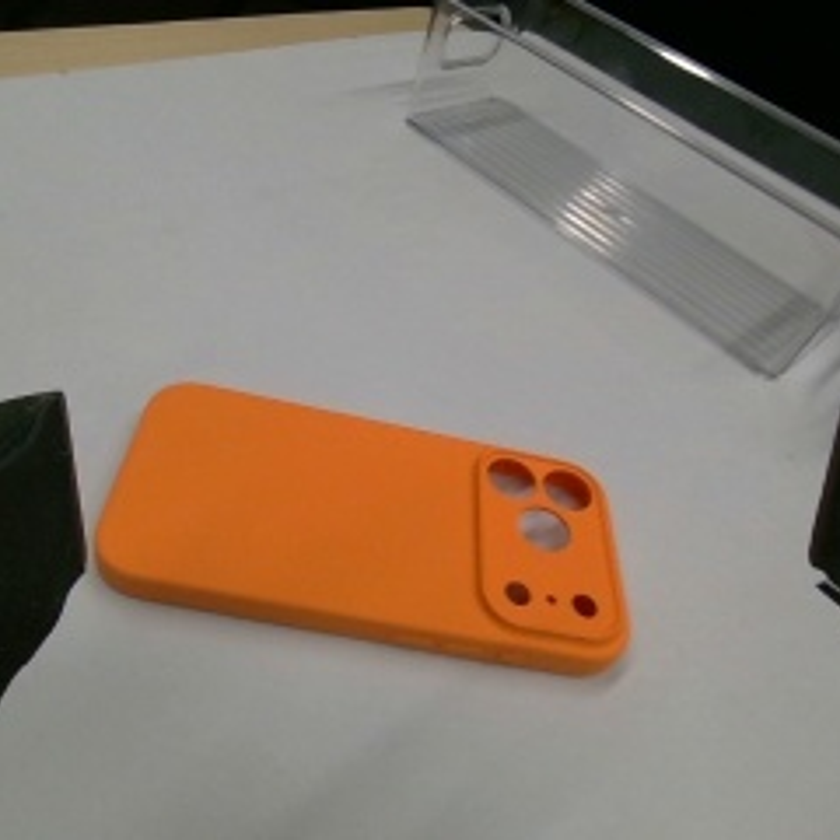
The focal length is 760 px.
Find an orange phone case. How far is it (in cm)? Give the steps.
Pixel: (309, 516)
Endpoints: (117, 481), (613, 572)
Apparent size = sqrt((613 - 117)**2 + (572 - 481)**2) = 504 px
Physical size ~ 14.9 cm
Distance from the camera = focal length * physical size / apparent size = 760 * 14.9 / 504 = 22.5 cm
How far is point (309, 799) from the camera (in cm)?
18.0
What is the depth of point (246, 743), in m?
0.19
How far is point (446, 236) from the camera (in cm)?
37.1
